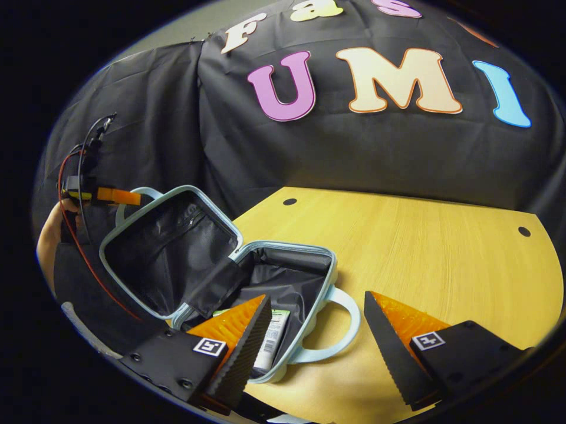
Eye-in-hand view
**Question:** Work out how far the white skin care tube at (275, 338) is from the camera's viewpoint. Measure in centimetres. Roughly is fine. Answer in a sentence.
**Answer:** Relative to the camera, the white skin care tube at (275, 338) sits at a depth of 25 centimetres.

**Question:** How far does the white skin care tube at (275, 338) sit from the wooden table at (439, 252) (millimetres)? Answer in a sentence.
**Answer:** Between the wooden table at (439, 252) and the white skin care tube at (275, 338), the distance is 414 millimetres.

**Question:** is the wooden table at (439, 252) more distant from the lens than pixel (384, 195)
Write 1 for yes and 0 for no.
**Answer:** 0

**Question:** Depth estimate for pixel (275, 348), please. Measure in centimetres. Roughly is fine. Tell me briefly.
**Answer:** Pixel (275, 348) appears at a camera distance of 24 centimetres.

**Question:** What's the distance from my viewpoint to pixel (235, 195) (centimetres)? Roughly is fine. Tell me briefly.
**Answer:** The z-distance from the camera to pixel (235, 195) is 106 centimetres.

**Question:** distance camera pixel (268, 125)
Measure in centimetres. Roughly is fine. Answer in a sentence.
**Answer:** From where the picture was taken, pixel (268, 125) is about 71 centimetres away.

